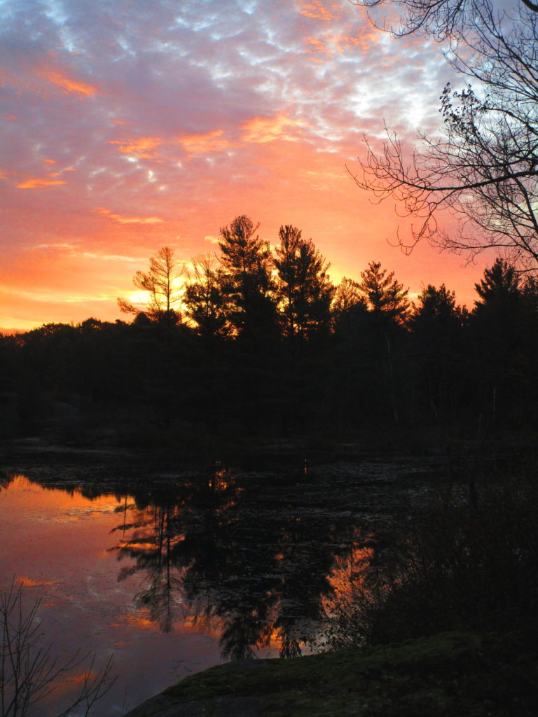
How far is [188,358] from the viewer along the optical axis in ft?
125

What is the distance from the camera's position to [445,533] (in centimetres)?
617

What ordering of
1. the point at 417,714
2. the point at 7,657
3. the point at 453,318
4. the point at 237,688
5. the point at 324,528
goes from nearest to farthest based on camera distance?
the point at 417,714
the point at 237,688
the point at 7,657
the point at 324,528
the point at 453,318

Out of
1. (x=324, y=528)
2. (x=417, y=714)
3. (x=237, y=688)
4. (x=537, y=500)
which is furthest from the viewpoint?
(x=324, y=528)

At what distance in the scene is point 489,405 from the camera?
4272 cm

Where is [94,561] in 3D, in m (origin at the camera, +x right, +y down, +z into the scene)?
(-3.50, 4.06, 11.52)

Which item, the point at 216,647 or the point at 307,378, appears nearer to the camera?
the point at 216,647

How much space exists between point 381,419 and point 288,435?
1347cm

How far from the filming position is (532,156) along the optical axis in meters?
6.71

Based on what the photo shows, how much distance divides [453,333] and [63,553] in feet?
133

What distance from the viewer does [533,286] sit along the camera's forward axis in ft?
31.3

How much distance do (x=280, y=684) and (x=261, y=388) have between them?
108ft

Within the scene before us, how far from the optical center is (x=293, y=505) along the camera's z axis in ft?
56.4

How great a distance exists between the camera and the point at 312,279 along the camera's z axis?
40000mm

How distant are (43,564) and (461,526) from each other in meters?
8.45

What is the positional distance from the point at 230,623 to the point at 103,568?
3.70 metres

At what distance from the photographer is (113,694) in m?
6.53

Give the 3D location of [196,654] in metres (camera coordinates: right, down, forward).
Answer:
(-0.94, 3.84, 7.47)

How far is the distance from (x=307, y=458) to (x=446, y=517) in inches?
936

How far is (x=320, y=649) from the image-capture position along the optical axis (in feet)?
23.8

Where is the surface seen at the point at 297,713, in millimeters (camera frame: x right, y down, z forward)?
(183, 2299, 3723)

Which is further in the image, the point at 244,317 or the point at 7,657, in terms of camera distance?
the point at 244,317

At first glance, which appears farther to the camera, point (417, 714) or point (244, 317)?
point (244, 317)
